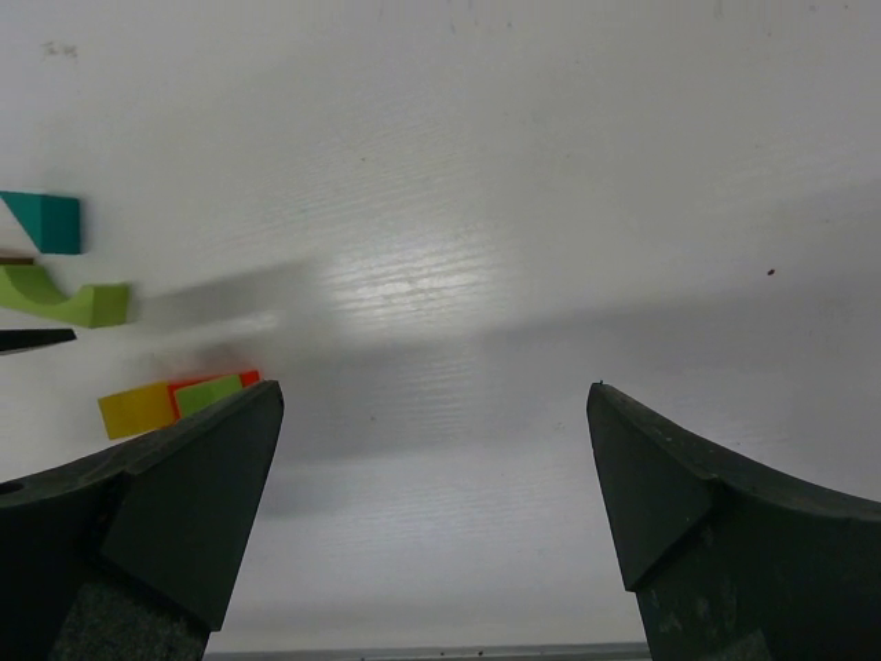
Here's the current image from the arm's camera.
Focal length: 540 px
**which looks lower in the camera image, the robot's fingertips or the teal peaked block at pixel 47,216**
In the camera image, the robot's fingertips appear lower than the teal peaked block at pixel 47,216.

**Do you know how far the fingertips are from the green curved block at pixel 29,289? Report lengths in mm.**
Roughly 308 mm.

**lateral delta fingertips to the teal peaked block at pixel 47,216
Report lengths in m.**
It comes to 0.233 m left.

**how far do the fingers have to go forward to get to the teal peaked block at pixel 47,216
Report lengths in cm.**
16.7 cm or so.

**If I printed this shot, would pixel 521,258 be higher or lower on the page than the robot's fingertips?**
Pixel 521,258 is higher in the shot.

